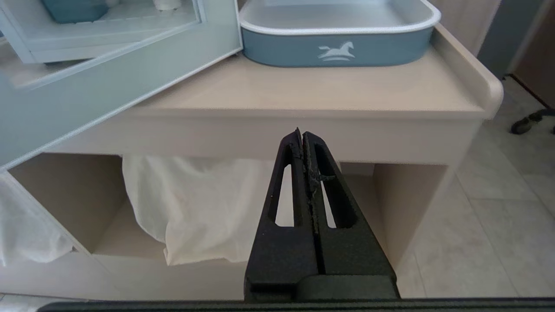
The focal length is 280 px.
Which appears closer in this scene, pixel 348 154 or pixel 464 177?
pixel 348 154

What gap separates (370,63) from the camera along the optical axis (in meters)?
0.450

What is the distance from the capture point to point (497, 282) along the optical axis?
1.049 meters

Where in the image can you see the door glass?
[109, 78]

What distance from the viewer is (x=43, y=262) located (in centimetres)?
81.7

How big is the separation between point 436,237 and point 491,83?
1014 millimetres

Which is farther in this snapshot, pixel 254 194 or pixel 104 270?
pixel 104 270

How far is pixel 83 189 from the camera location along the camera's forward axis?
2.423 ft

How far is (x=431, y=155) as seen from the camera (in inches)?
16.58

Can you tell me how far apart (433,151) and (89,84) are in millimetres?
461

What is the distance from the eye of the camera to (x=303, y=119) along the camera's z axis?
0.384 m

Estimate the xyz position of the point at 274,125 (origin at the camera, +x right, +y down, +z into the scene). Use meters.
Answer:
(-0.006, -0.043, 0.396)

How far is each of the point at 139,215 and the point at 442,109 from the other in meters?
0.718

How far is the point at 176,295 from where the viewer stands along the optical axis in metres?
0.895

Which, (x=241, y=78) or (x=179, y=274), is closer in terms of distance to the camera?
(x=241, y=78)

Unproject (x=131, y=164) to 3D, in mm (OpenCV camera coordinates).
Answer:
(-336, 19, 640)

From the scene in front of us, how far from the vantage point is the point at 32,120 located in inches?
11.36

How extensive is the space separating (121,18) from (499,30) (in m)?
2.181
